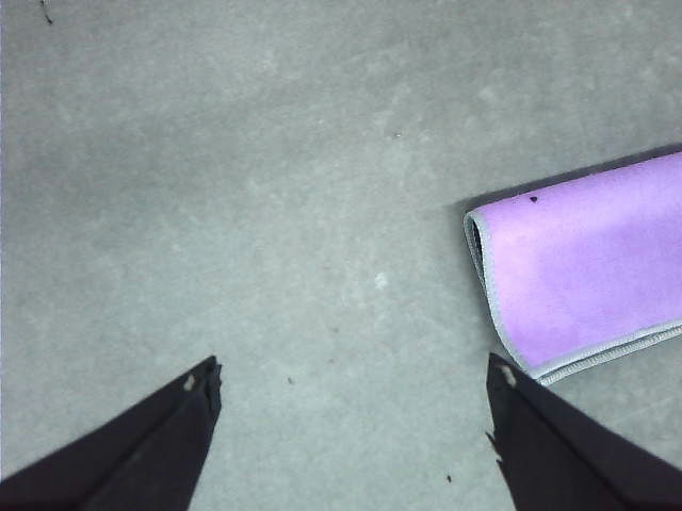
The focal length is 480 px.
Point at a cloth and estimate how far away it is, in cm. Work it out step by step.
Location: (579, 256)
Edge pixels: (569, 181), (620, 356)
Span in the image = sqrt((620 - 569)^2 + (356 - 181)^2) = 182 px
Physical span ≈ 12.7 cm
Depth = focal length * physical span / span in the image = 480 * 12.7 / 182 = 33.5 cm
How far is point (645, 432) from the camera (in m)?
0.348
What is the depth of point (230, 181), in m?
0.305
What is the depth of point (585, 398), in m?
0.341
